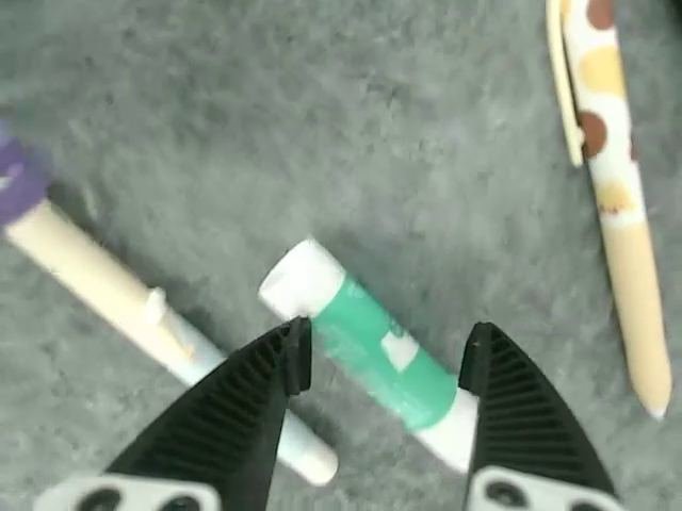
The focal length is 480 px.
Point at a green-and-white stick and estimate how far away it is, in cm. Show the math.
Position in the image: (368, 352)
Edge pixels: (357, 383), (404, 330)
Apparent span = √((404 − 357)² + (383 − 330)²) = 71 px
True span ≈ 2.0 cm
Distance from the camera = focal length × true span ÷ apparent span = 480 × 2.0 ÷ 71 = 13.5 cm
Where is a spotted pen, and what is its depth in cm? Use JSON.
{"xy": [613, 203], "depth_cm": 12.5}
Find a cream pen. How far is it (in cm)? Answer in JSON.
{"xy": [129, 299], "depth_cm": 12.6}
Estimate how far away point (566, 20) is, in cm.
11.1
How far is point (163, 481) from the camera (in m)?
0.075
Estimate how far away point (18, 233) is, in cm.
11.9
